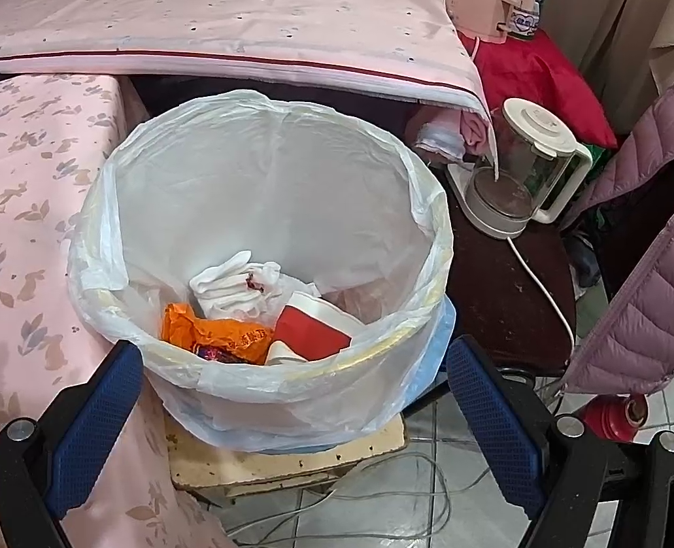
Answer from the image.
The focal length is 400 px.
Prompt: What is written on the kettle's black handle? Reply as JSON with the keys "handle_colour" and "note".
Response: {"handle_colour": "white", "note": "The kettle's handle is white, not black, and no writing can be made out on it."}

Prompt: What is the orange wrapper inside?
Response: The lined waste bin

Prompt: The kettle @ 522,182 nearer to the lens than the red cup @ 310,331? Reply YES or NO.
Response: NO.

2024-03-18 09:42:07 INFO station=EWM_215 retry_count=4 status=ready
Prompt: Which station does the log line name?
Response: EWM_215

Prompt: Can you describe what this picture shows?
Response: A gripper's two blue-padded fingers are on either side of a bin lined with a white plastic bag and holding a little rubbish, with pink patterned fabric to the left and a glass kettle on a dark surface to the right.

